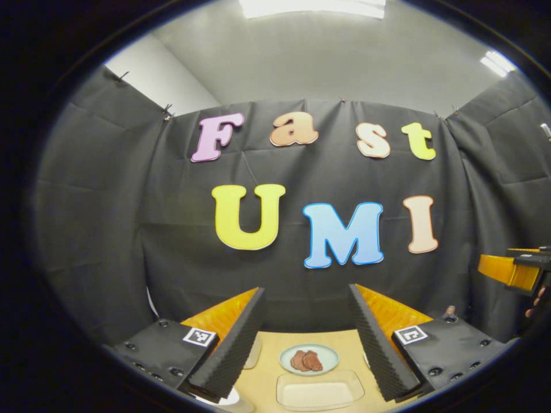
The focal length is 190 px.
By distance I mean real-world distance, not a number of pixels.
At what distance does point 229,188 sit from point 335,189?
50.1 centimetres

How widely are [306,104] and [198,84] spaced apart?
2122 mm

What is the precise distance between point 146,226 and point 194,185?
412mm

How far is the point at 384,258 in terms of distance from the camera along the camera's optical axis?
2.220 feet

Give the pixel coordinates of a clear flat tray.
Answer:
[319, 391]

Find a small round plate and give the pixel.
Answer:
[309, 359]

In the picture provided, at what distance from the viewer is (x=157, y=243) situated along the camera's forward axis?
838 millimetres

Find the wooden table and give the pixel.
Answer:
(269,367)

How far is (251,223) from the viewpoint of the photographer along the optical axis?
83.1 cm

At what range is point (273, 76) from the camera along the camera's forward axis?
1905 mm

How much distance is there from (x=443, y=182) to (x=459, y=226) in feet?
0.952

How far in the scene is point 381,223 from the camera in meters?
0.713

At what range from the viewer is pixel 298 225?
793 mm

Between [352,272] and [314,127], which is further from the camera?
[314,127]

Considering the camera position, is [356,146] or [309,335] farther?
[356,146]

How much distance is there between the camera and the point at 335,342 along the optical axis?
1.762 feet

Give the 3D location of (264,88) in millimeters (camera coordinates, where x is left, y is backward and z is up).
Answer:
(234, -2137, 1944)

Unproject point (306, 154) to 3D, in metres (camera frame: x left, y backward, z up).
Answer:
(-0.148, -0.855, 0.290)

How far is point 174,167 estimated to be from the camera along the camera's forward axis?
0.942 m

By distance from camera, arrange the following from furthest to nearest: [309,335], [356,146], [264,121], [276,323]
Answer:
[264,121]
[356,146]
[276,323]
[309,335]
